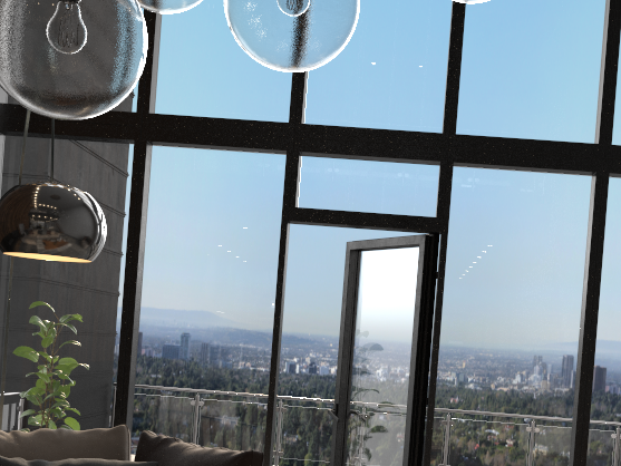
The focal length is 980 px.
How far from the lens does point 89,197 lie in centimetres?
290

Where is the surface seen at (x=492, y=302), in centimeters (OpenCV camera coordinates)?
(102, 39, 545)

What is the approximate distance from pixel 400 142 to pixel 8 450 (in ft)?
8.93

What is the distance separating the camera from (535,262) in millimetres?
5451

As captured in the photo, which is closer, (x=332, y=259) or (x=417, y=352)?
(x=417, y=352)

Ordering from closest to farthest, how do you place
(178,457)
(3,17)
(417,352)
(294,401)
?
1. (3,17)
2. (178,457)
3. (417,352)
4. (294,401)

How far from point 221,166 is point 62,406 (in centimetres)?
164

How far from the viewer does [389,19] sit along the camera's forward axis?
5688mm

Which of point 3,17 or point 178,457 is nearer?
point 3,17

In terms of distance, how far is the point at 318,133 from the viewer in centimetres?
554

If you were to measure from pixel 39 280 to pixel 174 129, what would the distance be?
1159 millimetres

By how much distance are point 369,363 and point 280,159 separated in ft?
4.38

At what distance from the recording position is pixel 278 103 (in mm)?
5685

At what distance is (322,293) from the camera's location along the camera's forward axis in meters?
23.0

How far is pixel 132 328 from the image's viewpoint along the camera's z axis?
18.0 ft

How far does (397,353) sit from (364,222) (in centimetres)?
81

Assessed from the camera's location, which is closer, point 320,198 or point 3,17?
point 3,17

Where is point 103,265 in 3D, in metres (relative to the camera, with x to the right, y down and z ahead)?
(-1.18, 0.20, 5.66)

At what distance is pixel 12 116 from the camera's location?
18.7 ft

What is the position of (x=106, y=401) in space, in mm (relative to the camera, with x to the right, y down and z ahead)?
(-1166, 967, 5564)

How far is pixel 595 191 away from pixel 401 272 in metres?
1.18

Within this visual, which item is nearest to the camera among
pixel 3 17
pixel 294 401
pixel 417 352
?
pixel 3 17

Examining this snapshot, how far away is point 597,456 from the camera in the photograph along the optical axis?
17.3 feet
